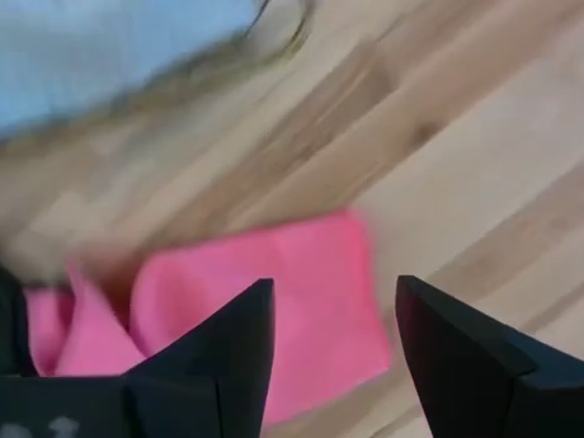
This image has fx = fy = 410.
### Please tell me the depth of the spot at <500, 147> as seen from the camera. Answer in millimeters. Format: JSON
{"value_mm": 297}

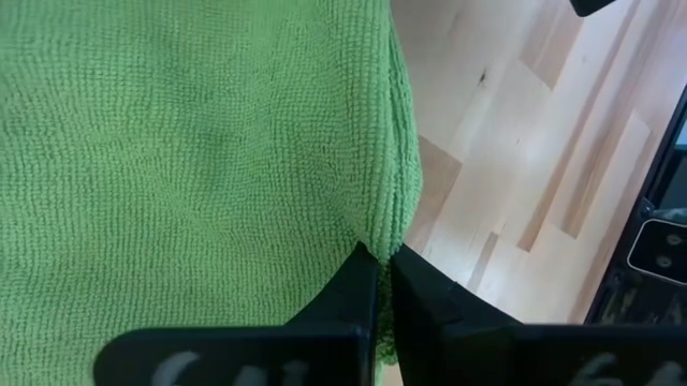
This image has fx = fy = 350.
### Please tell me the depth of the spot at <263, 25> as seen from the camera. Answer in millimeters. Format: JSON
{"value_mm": 129}

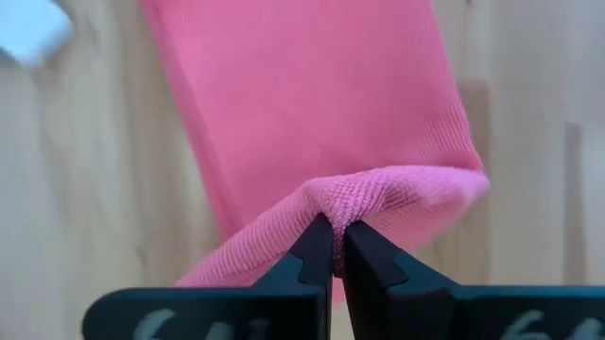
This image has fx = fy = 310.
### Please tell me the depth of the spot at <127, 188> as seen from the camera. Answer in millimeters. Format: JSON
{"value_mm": 181}

